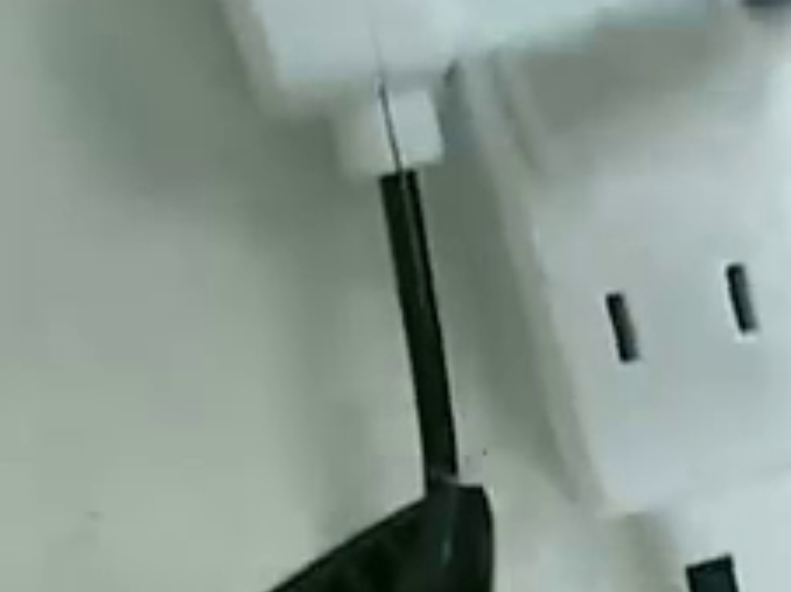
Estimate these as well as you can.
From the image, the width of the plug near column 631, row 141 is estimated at 3.0 cm.
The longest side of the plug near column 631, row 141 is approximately 5.2 cm.
